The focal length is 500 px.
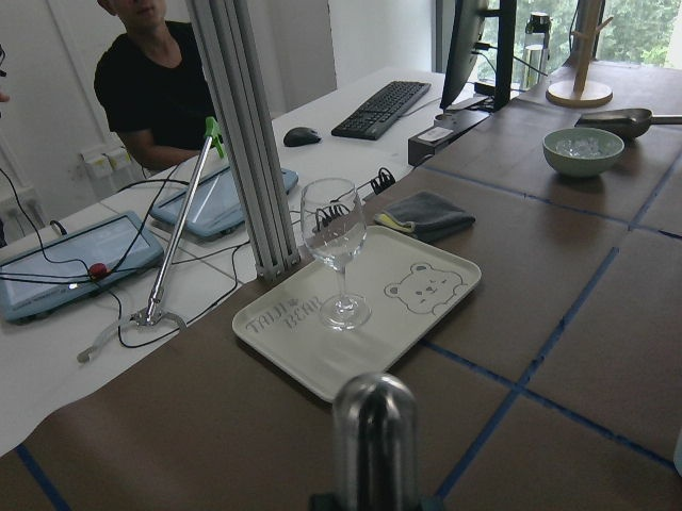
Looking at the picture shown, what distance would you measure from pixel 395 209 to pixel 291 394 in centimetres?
39.6

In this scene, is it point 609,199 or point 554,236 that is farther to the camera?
point 609,199

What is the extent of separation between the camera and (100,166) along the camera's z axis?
240.2 centimetres

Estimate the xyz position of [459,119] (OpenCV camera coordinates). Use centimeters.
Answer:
(30.0, -35.3, 126.0)

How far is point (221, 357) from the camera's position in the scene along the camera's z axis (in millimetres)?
634

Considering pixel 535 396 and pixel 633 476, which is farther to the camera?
pixel 535 396

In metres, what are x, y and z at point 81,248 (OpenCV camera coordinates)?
(-0.537, -0.020, 1.023)

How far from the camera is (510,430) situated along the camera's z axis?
51.1 centimetres

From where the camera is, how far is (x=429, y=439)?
1.682ft

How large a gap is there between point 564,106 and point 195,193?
89.2 centimetres

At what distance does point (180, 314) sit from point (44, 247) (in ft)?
1.313

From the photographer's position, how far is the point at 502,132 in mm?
1084

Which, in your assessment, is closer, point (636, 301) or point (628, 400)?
point (628, 400)

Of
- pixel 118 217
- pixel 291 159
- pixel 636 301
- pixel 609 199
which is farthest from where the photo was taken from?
pixel 291 159

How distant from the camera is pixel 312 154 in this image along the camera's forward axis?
1.328 metres

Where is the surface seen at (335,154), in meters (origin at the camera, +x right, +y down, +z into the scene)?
(-0.017, -0.275, 1.313)

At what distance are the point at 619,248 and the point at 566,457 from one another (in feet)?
1.223

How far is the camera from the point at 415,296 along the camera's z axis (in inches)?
26.99

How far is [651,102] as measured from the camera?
1.129 metres

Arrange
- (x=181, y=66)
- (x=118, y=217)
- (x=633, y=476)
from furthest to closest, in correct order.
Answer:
(x=181, y=66) → (x=118, y=217) → (x=633, y=476)

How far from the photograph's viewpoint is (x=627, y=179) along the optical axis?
2.869ft

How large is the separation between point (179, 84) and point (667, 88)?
1.366 m

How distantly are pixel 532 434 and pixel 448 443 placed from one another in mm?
86
